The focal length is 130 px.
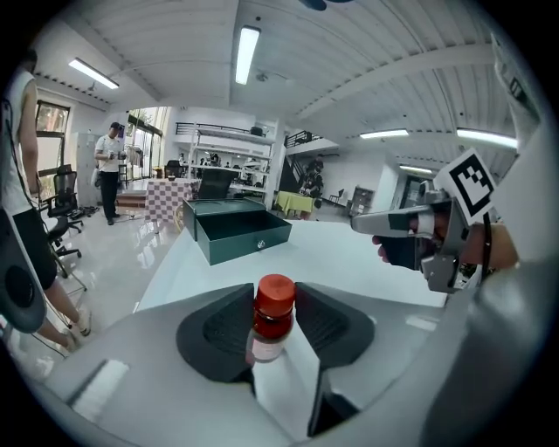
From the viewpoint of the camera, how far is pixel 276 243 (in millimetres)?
375

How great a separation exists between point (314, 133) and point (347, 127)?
40.26 inches

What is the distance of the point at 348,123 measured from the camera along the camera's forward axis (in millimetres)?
2910

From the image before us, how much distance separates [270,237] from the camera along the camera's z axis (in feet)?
1.123

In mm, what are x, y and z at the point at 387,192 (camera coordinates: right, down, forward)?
(4528, -1159, 4384)

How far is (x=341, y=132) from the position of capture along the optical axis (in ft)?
11.826

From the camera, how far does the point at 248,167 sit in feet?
10.191

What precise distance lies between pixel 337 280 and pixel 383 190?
581.1cm

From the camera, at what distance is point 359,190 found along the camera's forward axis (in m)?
4.766

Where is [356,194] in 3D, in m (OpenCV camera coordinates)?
(3.318, -1.100, 4.886)

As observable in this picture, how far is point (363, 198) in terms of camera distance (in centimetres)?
463.7

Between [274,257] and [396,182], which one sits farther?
[396,182]

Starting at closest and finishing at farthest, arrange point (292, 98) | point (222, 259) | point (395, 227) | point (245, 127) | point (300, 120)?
point (395, 227) → point (222, 259) → point (292, 98) → point (300, 120) → point (245, 127)

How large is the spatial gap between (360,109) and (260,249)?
3.646 m

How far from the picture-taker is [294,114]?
321.0cm

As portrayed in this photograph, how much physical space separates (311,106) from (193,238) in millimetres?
3758

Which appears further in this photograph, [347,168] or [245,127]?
[245,127]

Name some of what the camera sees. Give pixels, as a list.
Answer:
- standing person [109, 171]
